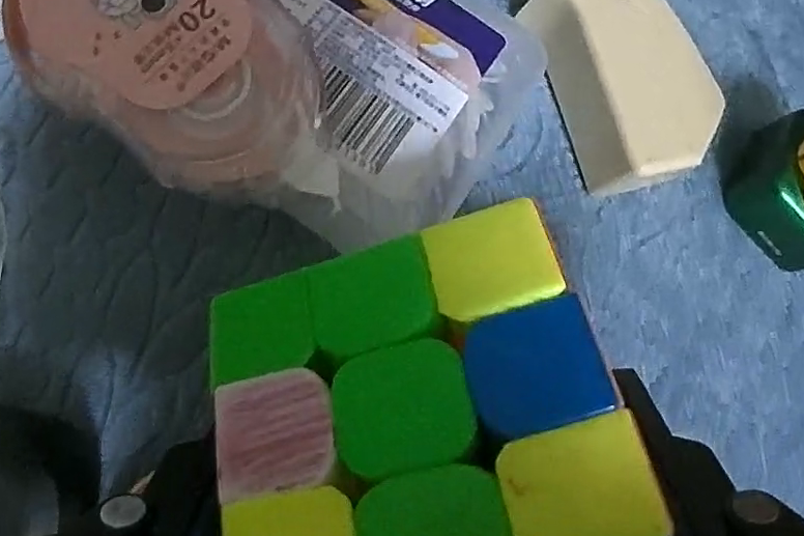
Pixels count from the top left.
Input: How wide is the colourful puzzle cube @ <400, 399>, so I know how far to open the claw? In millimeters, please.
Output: 18 mm
